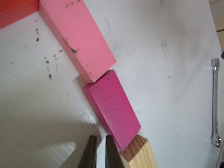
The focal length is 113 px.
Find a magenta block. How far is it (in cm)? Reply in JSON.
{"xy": [112, 109], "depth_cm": 9.5}
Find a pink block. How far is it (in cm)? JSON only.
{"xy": [78, 33], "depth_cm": 8.2}
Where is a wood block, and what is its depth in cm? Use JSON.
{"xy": [140, 158], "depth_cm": 10.7}
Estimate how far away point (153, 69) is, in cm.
13.8
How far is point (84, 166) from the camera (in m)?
0.062
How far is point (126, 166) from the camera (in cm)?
11.0
